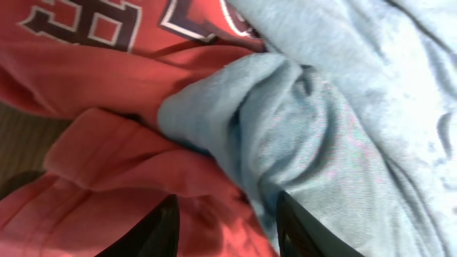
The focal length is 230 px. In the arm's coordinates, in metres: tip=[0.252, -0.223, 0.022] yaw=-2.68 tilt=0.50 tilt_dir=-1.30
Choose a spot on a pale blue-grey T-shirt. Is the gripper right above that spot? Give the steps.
Pale blue-grey T-shirt: pixel (343, 107)
Going straight down, the gripper lands at: (224, 206)
Gap right in the image ≈ 0.054 m
Gap up in the image ≈ 0.045 m
Image right, in the arm's axes = (cos(yaw), sin(yaw)) = (cos(-2.68), sin(-2.68)) = (-0.895, -0.445)
Image up, in the arm's axes = (-sin(yaw), cos(yaw)) = (0.445, -0.895)
Move = gap right × image right + gap up × image up = 0.054 × (-0.895, -0.445) + 0.045 × (0.445, -0.895) = (-0.028, -0.064) m
New position = tip + move = (0.252, -0.223) + (-0.028, -0.064) = (0.224, -0.287) m
Length of the move = √((-0.028)² + (-0.064)²) = 0.070 m
Lined up (within 0.02 m)? 0.070 ≥ 0.02, so no
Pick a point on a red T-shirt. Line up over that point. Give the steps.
Red T-shirt: pixel (107, 71)
Going straight down, the gripper lands at: (224, 206)
Gap right in the image ≈ -0.055 m
Gap up in the image ≈ 0.061 m
Image right, in the arm's axes = (cos(yaw), sin(yaw)) = (cos(-2.68), sin(-2.68)) = (-0.895, -0.445)
Image up, in the arm's axes = (-sin(yaw), cos(yaw)) = (0.445, -0.895)
Move = gap right × image right + gap up × image up = -0.055 × (-0.895, -0.445) + 0.061 × (0.445, -0.895) = (0.076, -0.030) m
New position = tip + move = (0.252, -0.223) + (0.076, -0.030) = (0.328, -0.253) m
Length of the move = √(0.076² + (-0.030)²) = 0.082 m
Lined up to begin with (within 0.02 m)? 0.082 ≥ 0.02, so no
